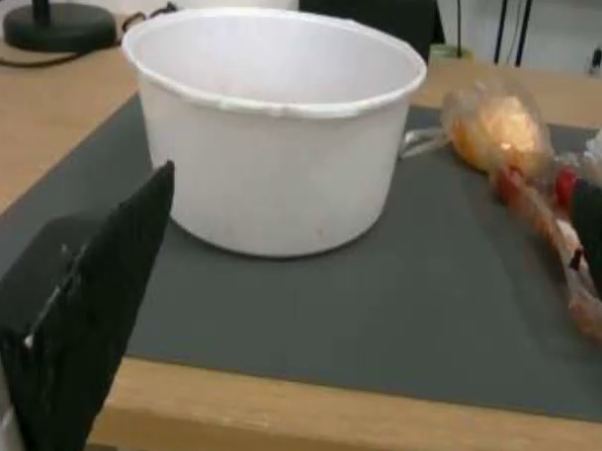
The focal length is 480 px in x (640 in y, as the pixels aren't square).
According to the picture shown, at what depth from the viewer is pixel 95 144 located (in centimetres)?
43.7

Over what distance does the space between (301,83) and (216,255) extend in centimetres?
18.7

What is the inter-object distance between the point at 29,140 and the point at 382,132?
1.062ft

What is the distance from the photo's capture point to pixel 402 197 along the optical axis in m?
0.41

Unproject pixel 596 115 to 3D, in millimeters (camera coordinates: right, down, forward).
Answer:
(403, -112, 616)

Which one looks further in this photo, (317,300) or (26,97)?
(26,97)

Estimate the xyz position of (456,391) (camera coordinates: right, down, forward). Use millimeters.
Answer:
(82, 65, 250)

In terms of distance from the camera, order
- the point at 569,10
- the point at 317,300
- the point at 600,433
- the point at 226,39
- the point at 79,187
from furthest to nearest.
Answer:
1. the point at 569,10
2. the point at 226,39
3. the point at 79,187
4. the point at 317,300
5. the point at 600,433

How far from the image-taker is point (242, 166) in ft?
0.94

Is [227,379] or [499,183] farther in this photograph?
[499,183]

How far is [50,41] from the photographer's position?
62.9cm

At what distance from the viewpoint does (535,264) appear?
34.0cm

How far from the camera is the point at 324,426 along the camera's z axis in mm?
233

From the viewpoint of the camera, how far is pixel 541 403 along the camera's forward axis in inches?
9.67

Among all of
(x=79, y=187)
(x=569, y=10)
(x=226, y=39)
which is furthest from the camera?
(x=569, y=10)

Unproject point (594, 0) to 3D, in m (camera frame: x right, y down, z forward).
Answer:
(1.746, -1.004, 2.654)

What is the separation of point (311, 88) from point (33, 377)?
40.3 cm

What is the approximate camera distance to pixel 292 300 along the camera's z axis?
0.30 metres

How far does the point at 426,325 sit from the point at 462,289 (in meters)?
0.04

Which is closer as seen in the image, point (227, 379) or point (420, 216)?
point (227, 379)

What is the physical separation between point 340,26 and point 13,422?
41.3cm

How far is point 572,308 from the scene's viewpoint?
28.7cm

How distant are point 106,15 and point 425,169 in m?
0.51
